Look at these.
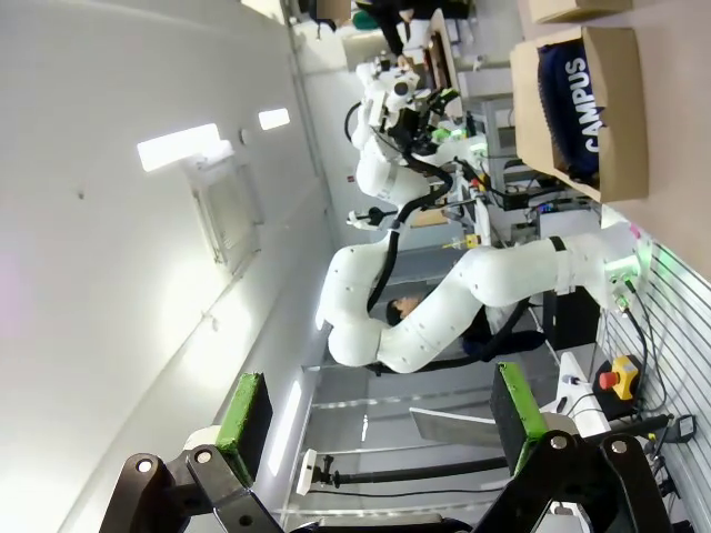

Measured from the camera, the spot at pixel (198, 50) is 2.67 m away.
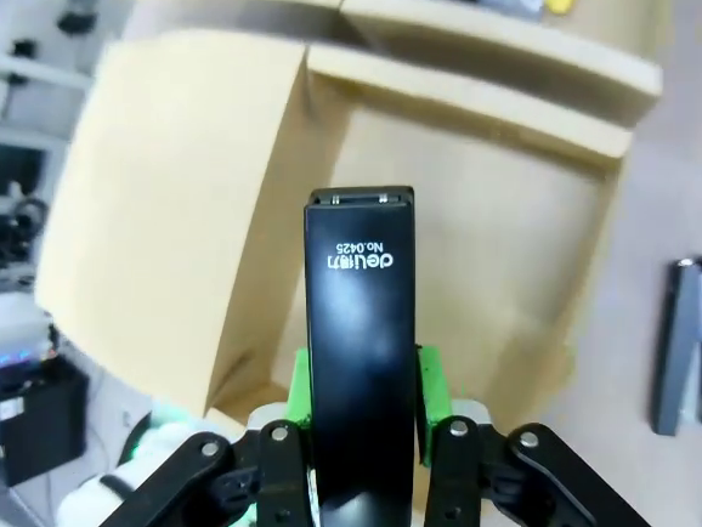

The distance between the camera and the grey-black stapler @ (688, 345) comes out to 0.21 m.
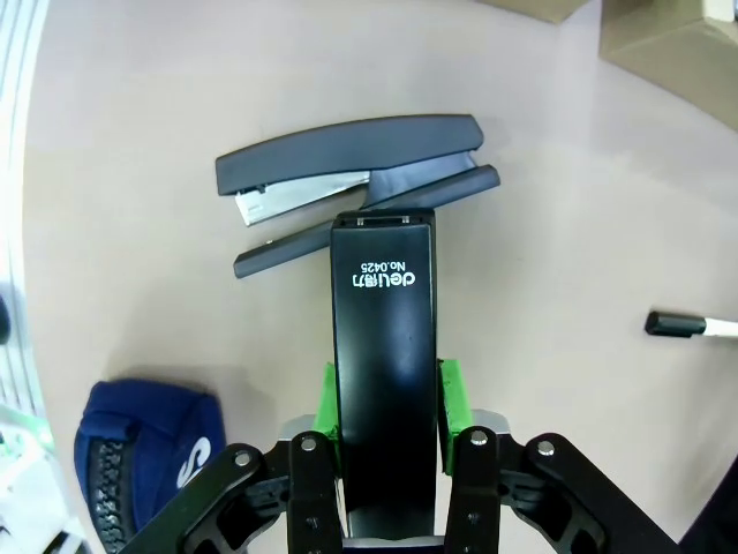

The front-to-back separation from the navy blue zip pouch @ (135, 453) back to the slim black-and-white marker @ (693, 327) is 0.04 m.
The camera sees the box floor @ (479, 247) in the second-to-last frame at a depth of 0.29 m.
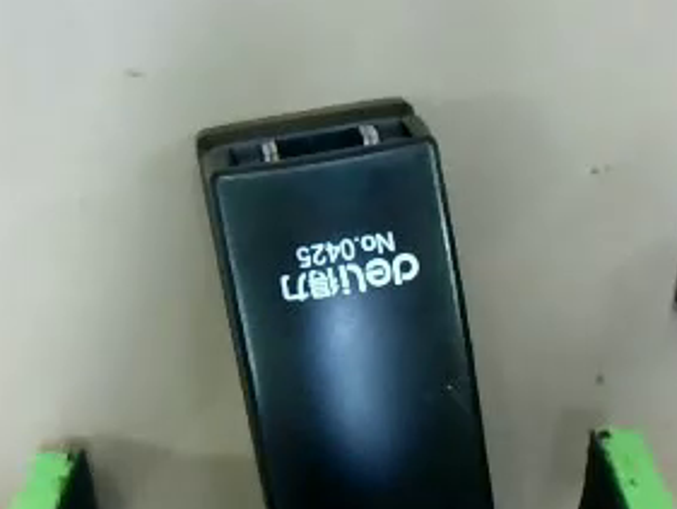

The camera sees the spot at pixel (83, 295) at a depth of 0.13 m.
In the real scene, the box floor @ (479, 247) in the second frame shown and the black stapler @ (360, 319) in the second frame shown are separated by 0.19 m, point to point.
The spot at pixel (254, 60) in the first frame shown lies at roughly 3.86 m from the camera.
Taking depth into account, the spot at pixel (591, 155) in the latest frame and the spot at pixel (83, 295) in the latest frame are 0.08 m apart.
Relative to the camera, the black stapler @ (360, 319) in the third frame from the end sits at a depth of 0.11 m.
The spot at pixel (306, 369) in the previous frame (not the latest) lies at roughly 0.22 m from the camera.
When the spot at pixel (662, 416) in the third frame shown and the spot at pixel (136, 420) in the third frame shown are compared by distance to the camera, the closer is the spot at pixel (136, 420) in the third frame shown.
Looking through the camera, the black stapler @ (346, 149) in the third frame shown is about 0.16 m away.
